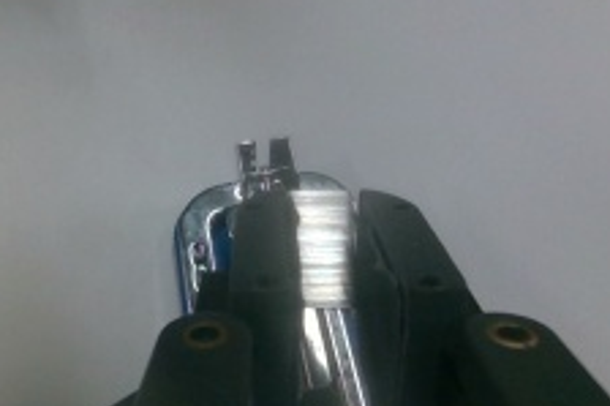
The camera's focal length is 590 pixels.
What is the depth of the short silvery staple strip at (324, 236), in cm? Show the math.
True span: about 1.9 cm
Edges: (319, 189), (332, 306)
Span in the image = sqrt((332 - 319)^2 + (306 - 189)^2) = 118 px
Distance from the camera = focal length * true span / span in the image = 590 * 1.9 / 118 = 9.5 cm
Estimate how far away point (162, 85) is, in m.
0.22
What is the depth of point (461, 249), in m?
0.19
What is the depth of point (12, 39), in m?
0.24
